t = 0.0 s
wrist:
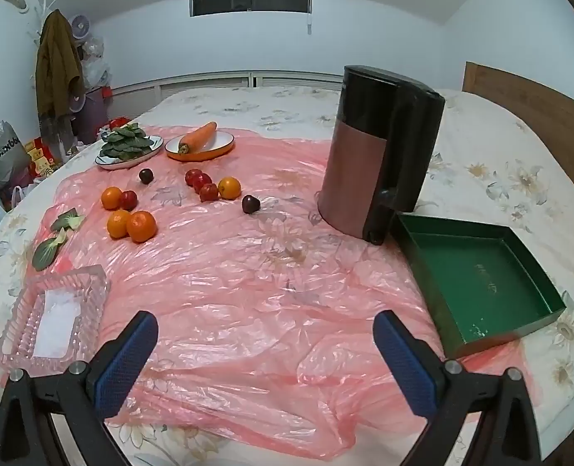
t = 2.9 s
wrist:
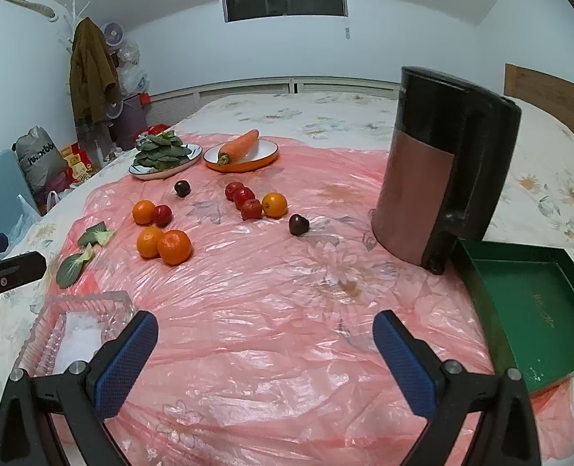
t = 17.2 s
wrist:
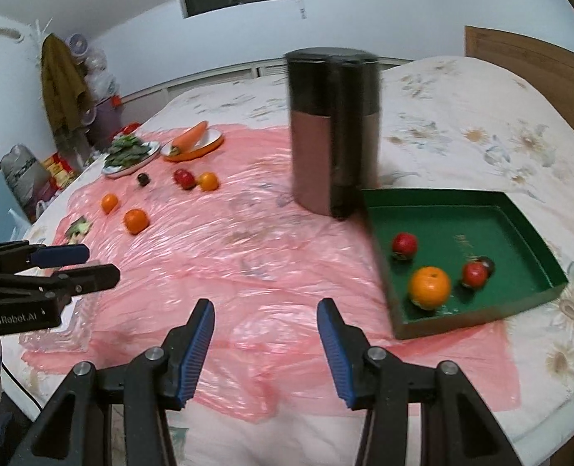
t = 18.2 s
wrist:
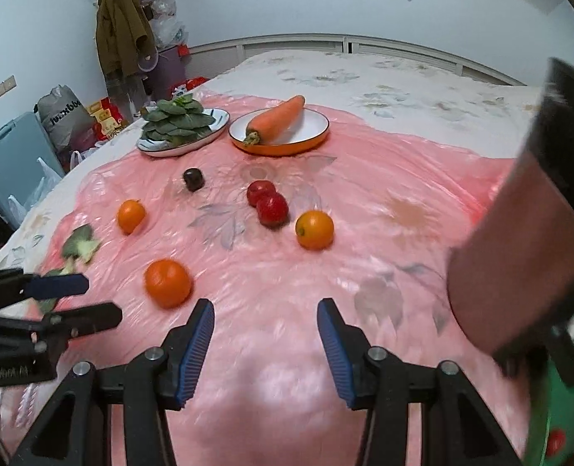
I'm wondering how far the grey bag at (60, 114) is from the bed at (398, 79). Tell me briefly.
They're about 1628 mm apart.
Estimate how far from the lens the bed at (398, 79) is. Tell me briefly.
706 mm, roughly.
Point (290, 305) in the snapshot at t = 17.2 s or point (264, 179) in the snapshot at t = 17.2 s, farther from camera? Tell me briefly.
Point (264, 179) in the snapshot at t = 17.2 s is farther.
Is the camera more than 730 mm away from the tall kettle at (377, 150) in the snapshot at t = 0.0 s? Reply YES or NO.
NO.
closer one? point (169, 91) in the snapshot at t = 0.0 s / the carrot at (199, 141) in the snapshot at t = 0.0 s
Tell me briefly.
The carrot at (199, 141) in the snapshot at t = 0.0 s, it seems.
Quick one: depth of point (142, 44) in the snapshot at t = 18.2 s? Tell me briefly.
Point (142, 44) in the snapshot at t = 18.2 s sits about 1134 mm away.
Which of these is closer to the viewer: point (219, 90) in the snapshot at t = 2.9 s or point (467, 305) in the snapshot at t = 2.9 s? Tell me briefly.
I'd say point (467, 305) in the snapshot at t = 2.9 s.
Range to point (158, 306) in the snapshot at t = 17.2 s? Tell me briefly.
I'd estimate 253 mm.
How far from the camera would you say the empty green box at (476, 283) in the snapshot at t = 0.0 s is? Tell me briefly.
Around 295 mm.
